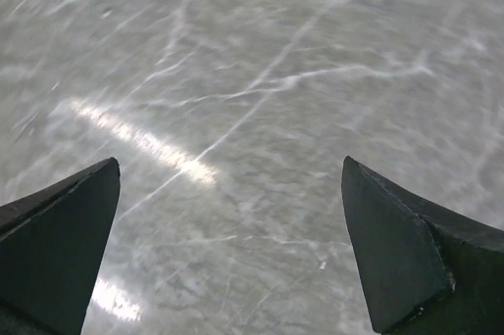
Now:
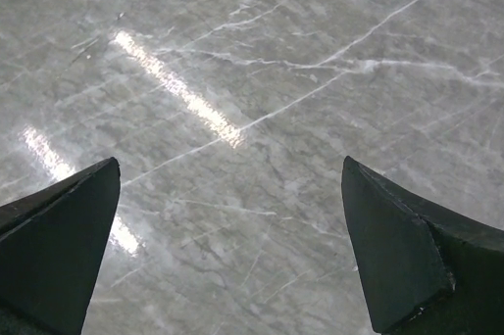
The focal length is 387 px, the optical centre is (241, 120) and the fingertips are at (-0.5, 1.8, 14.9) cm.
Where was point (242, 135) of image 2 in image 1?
[190, 171]
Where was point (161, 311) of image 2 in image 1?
out of view
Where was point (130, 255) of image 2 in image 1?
[108, 312]
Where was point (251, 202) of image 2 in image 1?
[212, 231]
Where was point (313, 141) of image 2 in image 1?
[256, 161]
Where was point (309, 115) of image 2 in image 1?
[247, 138]
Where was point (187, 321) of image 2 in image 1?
out of view
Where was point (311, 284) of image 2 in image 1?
[284, 294]
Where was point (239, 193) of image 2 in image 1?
[200, 225]
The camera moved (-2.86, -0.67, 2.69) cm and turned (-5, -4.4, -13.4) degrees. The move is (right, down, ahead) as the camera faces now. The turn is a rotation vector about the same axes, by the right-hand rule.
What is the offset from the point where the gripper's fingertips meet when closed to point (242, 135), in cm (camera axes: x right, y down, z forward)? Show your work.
Match in image 1: (190, 171)
Lens distortion: small
Without the rotation = (190, 171) rotated by (5, 4.4, 13.4) degrees = (214, 127)
Disparity in x = 214 − 242 = -28 px
Pixels from centre = 214 − 241 = -27 px
Depth = (focal length × move right − pixels from centre × move ahead) / disparity = (387 × (-2.86) − (-27) × 2.69) / (-28) = (-1106.82 − (-72.63)) / (-28) = -1034.19 / (-28) = 36.9 cm
Right of the camera = (x − centre x) × depth / focal length = (242 − 241) × 36.9 / 387 = 0.1 cm
Down from the camera = (y − centre y) × depth / focal length = (135 − 120) × 36.9 / 387 = 1.4 cm
Offset = (right, down, depth) − fingertips = (0.1, 1.4, 36.9) − (-0.5, 1.8, 14.9) = (0.6, -0.4, 22.0) cm
Would closing now pinch that exact spot? no
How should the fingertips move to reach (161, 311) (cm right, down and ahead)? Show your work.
Match in image 1: out of view, so can't triangulate
Depth by eye ≈ 33.1 cm
Right of the camera ≈ -7.0 cm
Down from the camera ≈ 16.5 cm
Offset = (right, down, depth) − fingertips = (-7.0, 16.5, 33.1) − (-0.5, 1.8, 14.9) = (-6.5, 14.7, 18.2) cm
Would closing now pinch that exact spot? no
